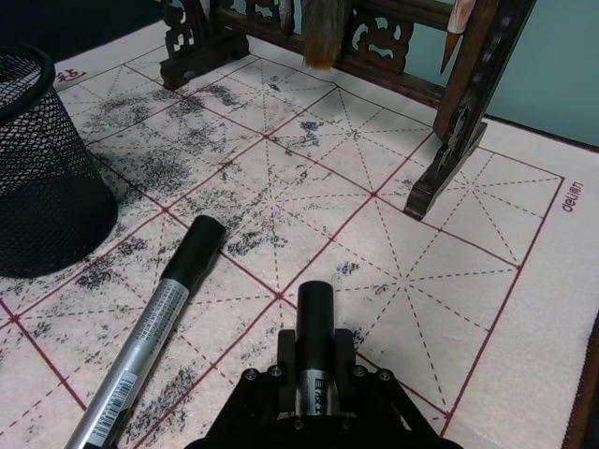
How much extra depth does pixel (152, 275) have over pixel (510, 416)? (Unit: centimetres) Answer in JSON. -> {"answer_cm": 4.9}
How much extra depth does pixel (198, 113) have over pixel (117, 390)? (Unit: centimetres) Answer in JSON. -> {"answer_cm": 15.3}
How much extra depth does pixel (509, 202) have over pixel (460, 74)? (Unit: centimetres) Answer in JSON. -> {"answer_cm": 4.0}
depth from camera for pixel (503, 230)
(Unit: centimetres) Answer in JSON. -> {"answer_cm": 23.0}
